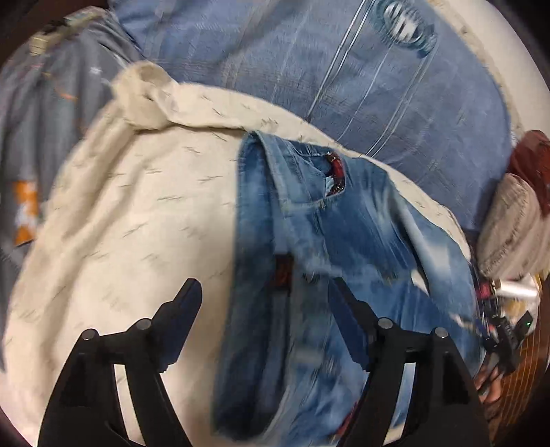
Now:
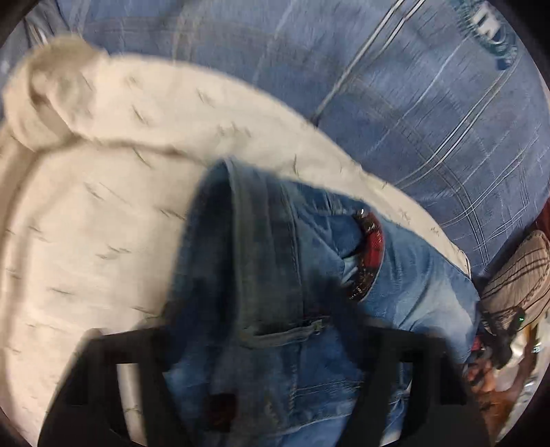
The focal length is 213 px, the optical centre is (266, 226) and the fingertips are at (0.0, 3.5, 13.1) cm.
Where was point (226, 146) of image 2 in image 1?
[266, 128]
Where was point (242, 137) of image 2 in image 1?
[274, 125]
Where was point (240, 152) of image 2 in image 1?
[272, 132]
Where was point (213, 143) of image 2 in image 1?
[258, 126]
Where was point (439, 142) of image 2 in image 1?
[388, 118]
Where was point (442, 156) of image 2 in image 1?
[394, 127]
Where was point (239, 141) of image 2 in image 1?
[273, 126]
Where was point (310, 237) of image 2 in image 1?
[303, 162]
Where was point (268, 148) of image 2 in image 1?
[285, 130]
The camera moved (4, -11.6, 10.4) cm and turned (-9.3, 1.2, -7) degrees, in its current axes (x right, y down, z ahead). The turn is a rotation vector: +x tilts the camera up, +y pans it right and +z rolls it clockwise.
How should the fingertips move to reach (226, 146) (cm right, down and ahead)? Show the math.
In image 1: (266, 128)
Lens distortion: too large to triangulate
Estimated depth ≈ 14.1 cm
Right of the camera ≈ -2.8 cm
Down from the camera ≈ -5.6 cm
From the fingertips = (right, down, depth) - fingertips = (-2.8, -5.6, 14.1) - (0.0, 3.5, 13.1) = (-2.8, -9.1, 1.0) cm
If I closed now, would that point be between the fingertips? no
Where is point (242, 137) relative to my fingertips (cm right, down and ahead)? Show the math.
In image 1: (274, 125)
Lens distortion: too large to triangulate
Estimated depth ≈ 14.3 cm
Right of the camera ≈ -1.7 cm
Down from the camera ≈ -6.4 cm
From the fingertips = (right, down, depth) - fingertips = (-1.7, -6.4, 14.3) - (0.0, 3.5, 13.1) = (-1.7, -9.9, 1.2) cm
If I closed now, would that point be between the fingertips? no
